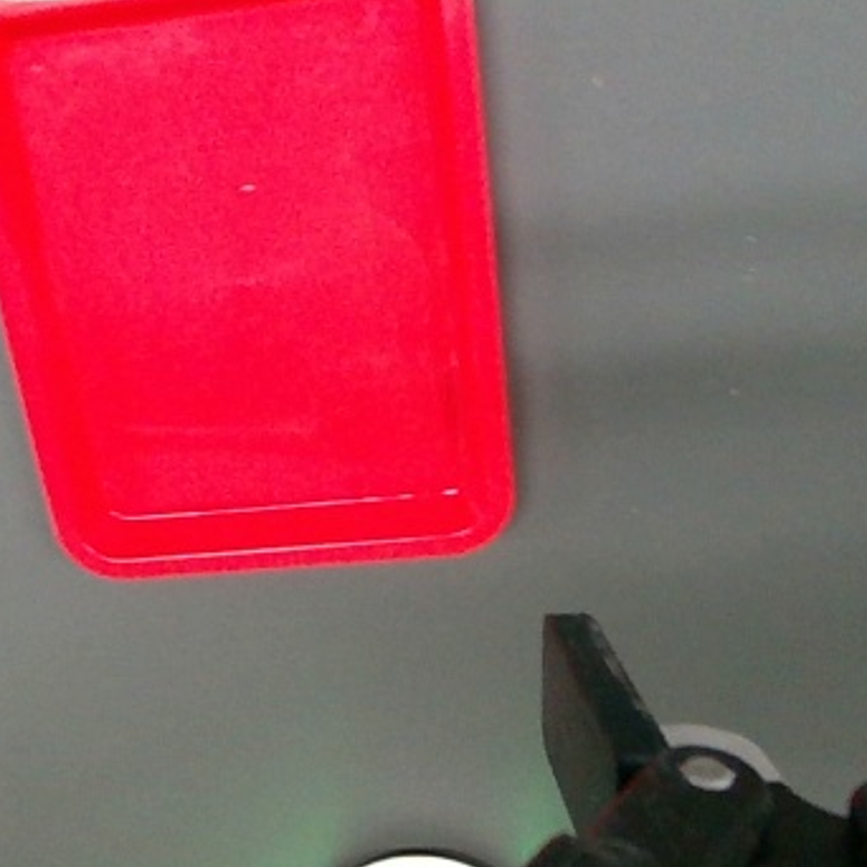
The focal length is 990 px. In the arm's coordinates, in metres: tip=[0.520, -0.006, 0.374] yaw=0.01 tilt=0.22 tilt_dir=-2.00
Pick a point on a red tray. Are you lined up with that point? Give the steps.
Red tray: at (49, 452)
Where the gripper would land: (368, 227)
Offset right in the picture ≈ -0.182 m
Offset up in the picture ≈ -0.128 m
Picture right, in the arm's axes = (cos(yaw), sin(yaw)) = (cos(0.01), sin(0.01)) = (1.000, 0.010)
Picture up, in the arm's axes = (-sin(yaw), cos(yaw)) = (-0.010, 1.000)
Move = offset right × picture right + offset up × picture up = -0.182 × (1.000, 0.010) + (-0.128) × (-0.010, 1.000) = (-0.181, -0.130) m
Target = tip + move = (0.520, -0.006) + (-0.181, -0.130) = (0.339, -0.136) m
Length of the move = √((-0.181)² + (-0.130)²) = 0.223 m
Lined up (within 0.02 m)? 0.223 ≥ 0.02, so no
